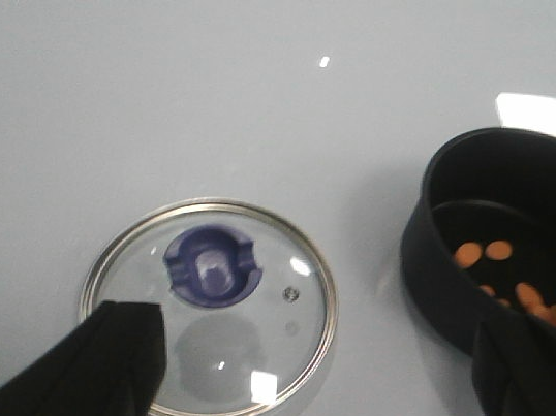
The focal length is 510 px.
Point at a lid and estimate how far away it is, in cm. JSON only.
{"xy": [240, 284], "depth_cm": 30.9}
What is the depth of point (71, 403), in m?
0.079
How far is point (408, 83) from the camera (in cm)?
51.0
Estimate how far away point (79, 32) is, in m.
0.476
